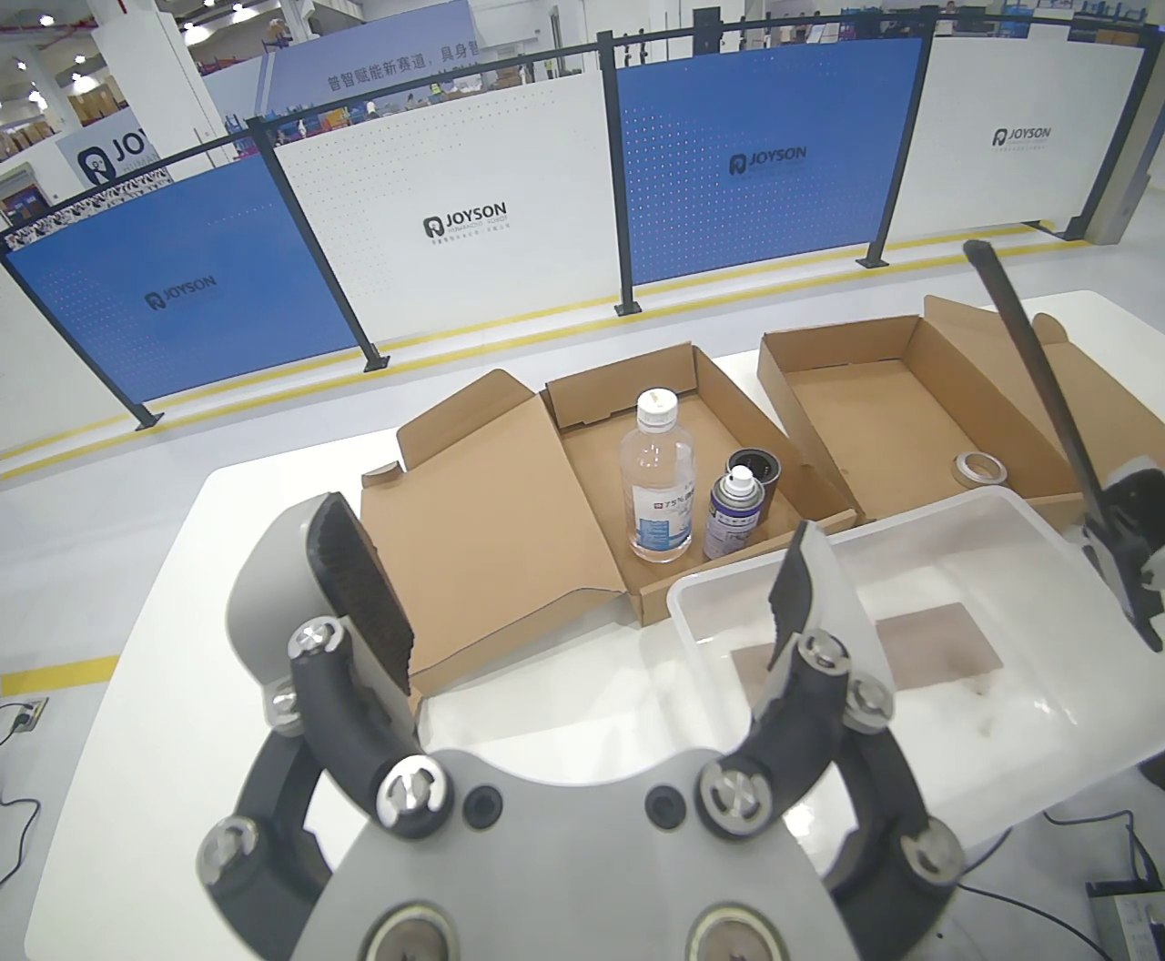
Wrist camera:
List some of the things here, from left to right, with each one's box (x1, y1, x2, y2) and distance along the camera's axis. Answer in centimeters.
blue partition panel: [11, 157, 355, 402], 204.1 cm
white partition panel: [278, 73, 619, 340], 204.0 cm
open cardboard box: [360, 344, 856, 694], 45.5 cm
blue partition panel: [618, 38, 921, 284], 201.2 cm
clear plastic bottle: [620, 389, 695, 562], 35.1 cm
spray can: [704, 465, 765, 560], 36.4 cm
black cylindrical container: [726, 448, 782, 523], 42.5 cm
open cardboard box: [758, 298, 1082, 526], 54.1 cm
tape roll: [952, 451, 1008, 489], 46.2 cm

